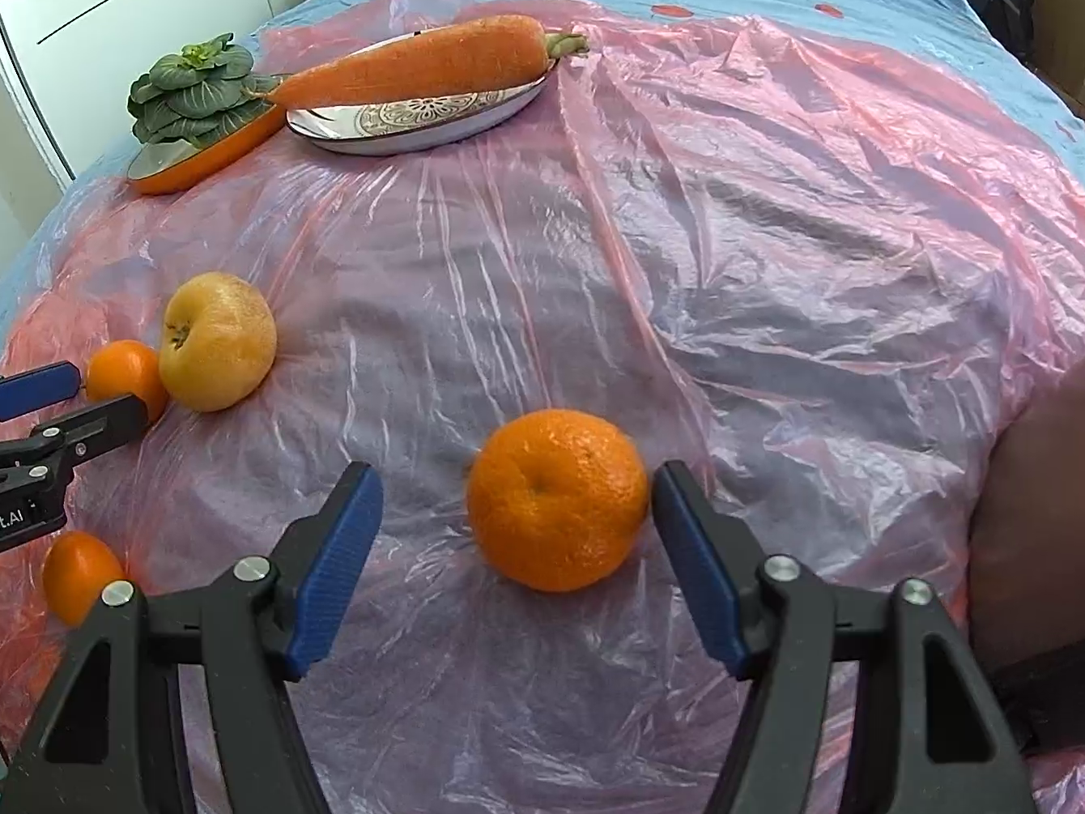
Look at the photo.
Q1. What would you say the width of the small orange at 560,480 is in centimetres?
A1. Approximately 4.2 cm.

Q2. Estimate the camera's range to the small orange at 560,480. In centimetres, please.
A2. Approximately 10.5 cm.

